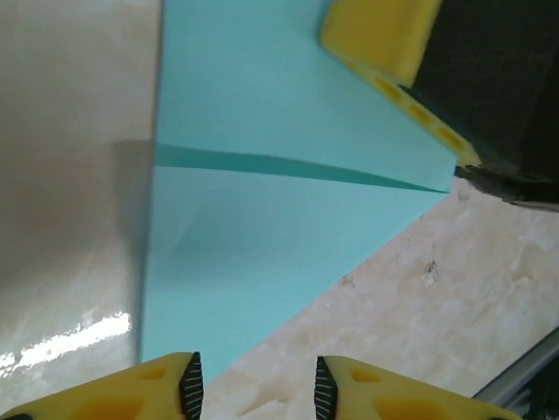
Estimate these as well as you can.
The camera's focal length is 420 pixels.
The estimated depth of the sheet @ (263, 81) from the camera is 0.145 m.
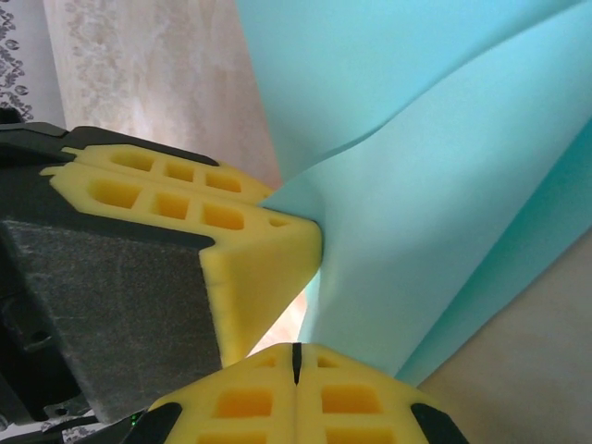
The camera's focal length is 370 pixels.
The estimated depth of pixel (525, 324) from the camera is 0.064 m.
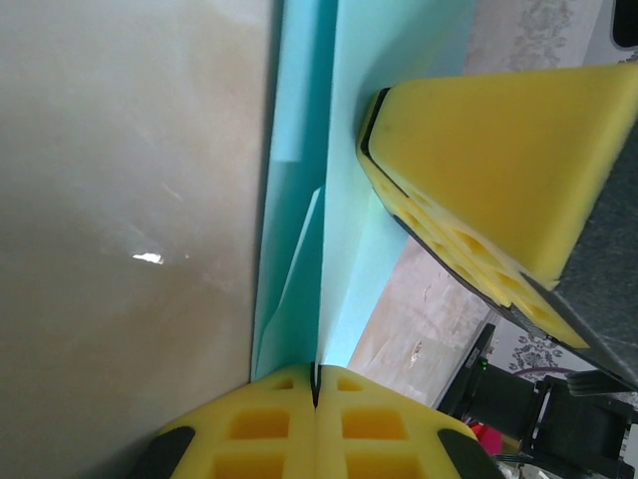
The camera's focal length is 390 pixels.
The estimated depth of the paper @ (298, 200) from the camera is 0.073 m.
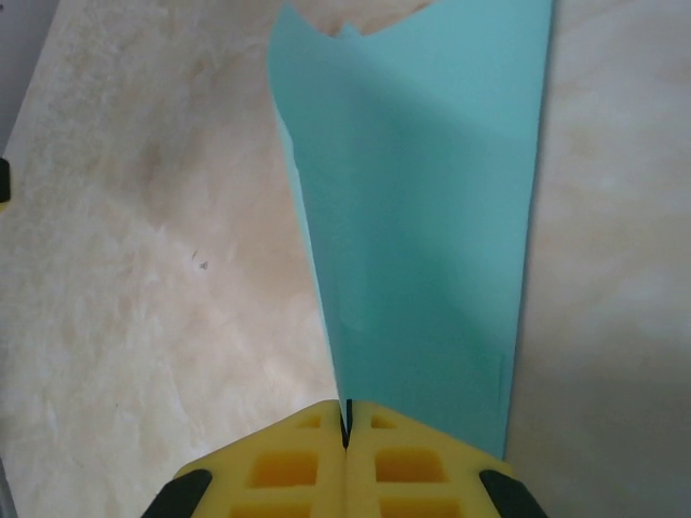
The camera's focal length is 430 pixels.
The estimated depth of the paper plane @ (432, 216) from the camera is 0.112 m.
